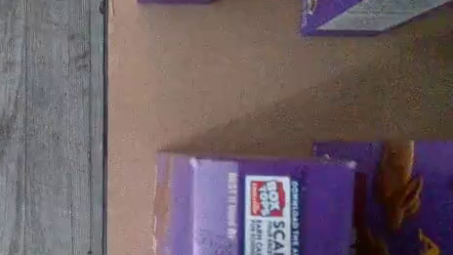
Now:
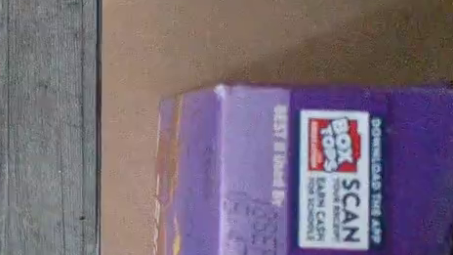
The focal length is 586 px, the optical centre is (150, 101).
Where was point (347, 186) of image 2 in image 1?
[276, 225]
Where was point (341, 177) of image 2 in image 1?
[272, 219]
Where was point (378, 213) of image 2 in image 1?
[297, 244]
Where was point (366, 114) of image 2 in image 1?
[288, 178]
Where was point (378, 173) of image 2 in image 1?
[296, 217]
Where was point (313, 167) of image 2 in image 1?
[254, 213]
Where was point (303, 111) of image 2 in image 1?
[247, 176]
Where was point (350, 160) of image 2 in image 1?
[278, 208]
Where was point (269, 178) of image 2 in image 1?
[225, 220]
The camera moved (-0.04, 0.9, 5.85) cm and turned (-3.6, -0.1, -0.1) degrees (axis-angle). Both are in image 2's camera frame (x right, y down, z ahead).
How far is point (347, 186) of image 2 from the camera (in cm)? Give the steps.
Same point in image 1: (276, 225)
Lens distortion: small
Corrected for the turn = (276, 225) rotated by (3.6, 0.1, 0.1) degrees = (275, 187)
Shift in x = 275 - 347 = -72 px
Pixels from centre = 275 - 150 = 125 px
Depth = (focal length * move right - pixels from centre * move ahead) / shift = (586 * (-0.04) - 125 * 5.85) / (-72) = (-23.44 - 731.25) / (-72) = -754.69 / (-72) = 10.5 cm
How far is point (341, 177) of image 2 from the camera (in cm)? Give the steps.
Same point in image 1: (272, 219)
Lens distortion: small
Corrected for the turn = (272, 219) rotated by (3.6, 0.1, 0.1) degrees = (272, 181)
Shift in x = 272 - 341 = -69 px
Pixels from centre = 272 - 150 = 122 px
Depth = (focal length * move right - pixels from centre * move ahead) / shift = (586 * (-0.04) - 122 * 5.85) / (-69) = (-23.44 - 713.7) / (-69) = -737.14 / (-69) = 10.7 cm
